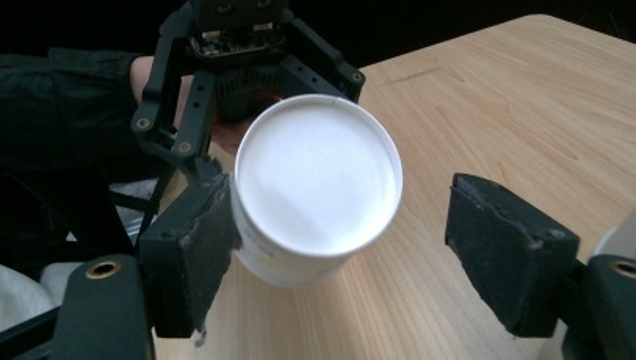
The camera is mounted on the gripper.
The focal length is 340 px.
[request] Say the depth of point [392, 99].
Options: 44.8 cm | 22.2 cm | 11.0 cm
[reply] 44.8 cm
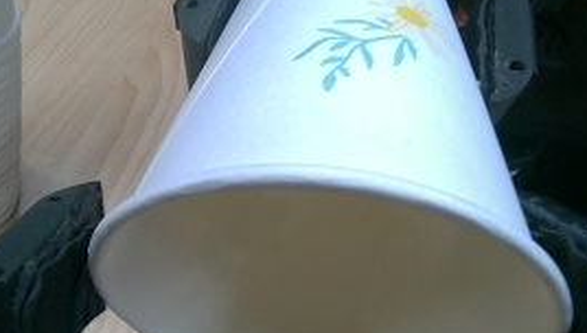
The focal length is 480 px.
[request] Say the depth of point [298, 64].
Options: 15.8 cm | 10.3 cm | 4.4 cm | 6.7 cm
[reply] 6.7 cm
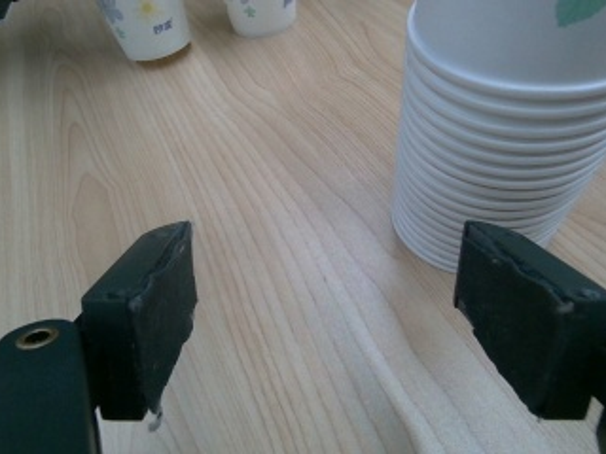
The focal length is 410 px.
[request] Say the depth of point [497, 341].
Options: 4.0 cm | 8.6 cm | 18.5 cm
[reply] 8.6 cm
